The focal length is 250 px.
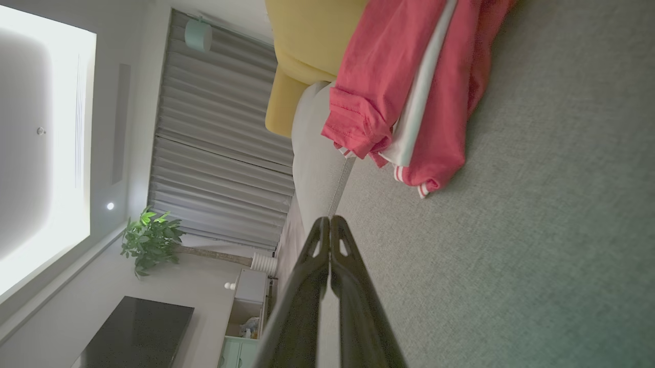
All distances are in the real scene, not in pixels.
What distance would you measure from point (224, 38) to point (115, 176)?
2247 millimetres

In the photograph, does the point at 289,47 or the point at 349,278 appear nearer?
the point at 349,278

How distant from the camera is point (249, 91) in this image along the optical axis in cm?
332.4

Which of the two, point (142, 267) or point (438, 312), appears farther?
point (142, 267)

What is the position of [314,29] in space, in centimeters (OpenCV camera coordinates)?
(-3.9, -49.8, 71.1)

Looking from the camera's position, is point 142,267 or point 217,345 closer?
point 217,345

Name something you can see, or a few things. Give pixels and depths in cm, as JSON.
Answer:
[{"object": "garment", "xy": [398, 92], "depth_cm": 18.6}, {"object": "potted plant", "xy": [151, 237], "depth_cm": 294.4}]

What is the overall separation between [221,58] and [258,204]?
2.04 metres

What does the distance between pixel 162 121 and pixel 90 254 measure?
6.086 feet

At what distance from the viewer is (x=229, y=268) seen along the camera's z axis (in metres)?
3.53

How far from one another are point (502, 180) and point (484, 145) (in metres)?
0.03

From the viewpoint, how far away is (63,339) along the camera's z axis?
6.722 feet

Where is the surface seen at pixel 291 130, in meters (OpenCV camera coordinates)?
(-0.403, -0.812, 2.777)

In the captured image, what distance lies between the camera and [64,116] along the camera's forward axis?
219.6cm

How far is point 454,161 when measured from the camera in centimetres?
16.9

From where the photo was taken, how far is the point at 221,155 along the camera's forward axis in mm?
3573

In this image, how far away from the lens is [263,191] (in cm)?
386.6

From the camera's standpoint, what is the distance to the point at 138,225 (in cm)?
305.0
